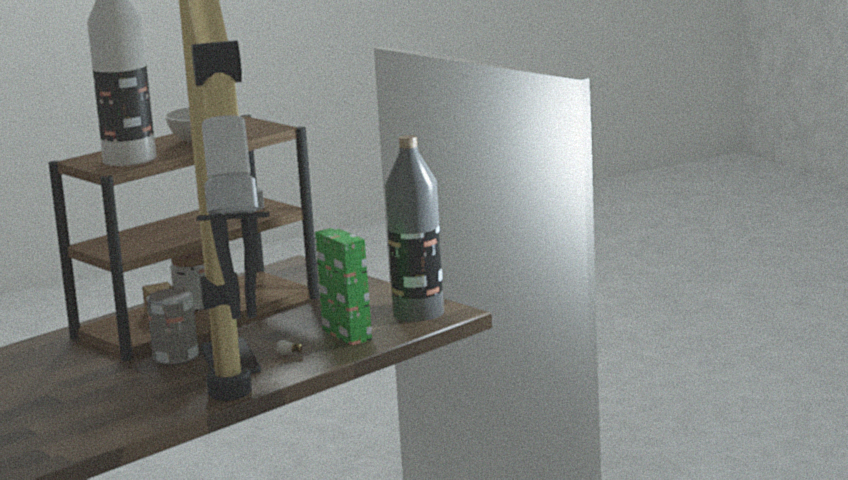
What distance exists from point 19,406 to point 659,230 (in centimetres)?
364.3

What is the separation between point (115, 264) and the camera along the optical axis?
2.87 m

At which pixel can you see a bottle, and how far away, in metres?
(413, 236), 2.975 metres

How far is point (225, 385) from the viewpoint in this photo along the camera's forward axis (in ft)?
8.90

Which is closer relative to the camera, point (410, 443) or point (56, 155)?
point (410, 443)

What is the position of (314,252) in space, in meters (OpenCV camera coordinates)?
(-0.193, 0.022, 3.143)

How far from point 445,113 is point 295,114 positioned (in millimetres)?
2832

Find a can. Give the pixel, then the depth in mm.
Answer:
(172, 326), 2860 mm

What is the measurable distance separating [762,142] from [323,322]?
420.8cm

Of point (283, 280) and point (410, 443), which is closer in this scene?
point (283, 280)

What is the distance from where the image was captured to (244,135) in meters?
2.17

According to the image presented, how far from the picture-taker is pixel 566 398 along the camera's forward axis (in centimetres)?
329.6

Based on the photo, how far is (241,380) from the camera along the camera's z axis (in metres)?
2.72

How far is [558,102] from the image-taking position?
3.13 m

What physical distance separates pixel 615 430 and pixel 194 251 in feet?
5.89

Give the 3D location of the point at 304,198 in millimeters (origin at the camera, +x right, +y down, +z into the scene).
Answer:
(-209, -72, 3110)

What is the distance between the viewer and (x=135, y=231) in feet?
10.01

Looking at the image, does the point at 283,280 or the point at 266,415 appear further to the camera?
the point at 266,415

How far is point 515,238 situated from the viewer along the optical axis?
329.6 cm
